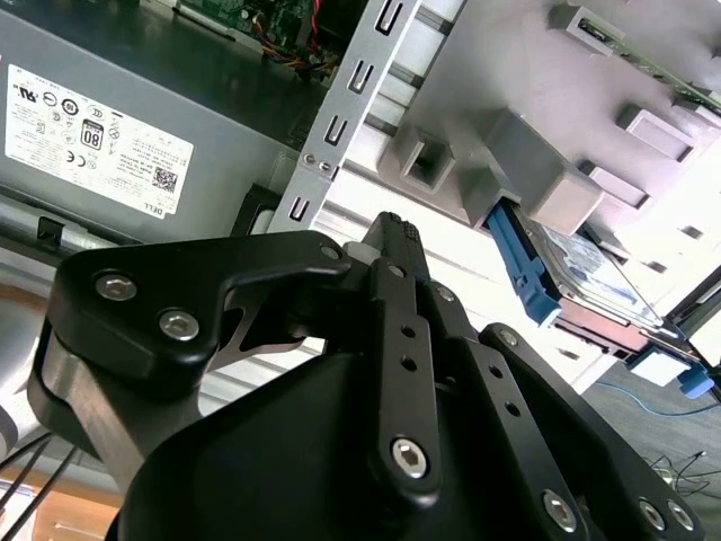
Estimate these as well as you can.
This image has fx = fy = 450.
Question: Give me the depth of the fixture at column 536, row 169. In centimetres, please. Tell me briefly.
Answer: Approximately 23.7 cm.

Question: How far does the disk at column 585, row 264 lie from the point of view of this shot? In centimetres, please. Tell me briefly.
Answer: 28.7 cm from the camera.

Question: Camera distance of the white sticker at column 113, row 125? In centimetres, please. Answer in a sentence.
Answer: It's 19.0 cm away.

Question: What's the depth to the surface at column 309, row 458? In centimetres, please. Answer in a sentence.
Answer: It's 6.6 cm away.

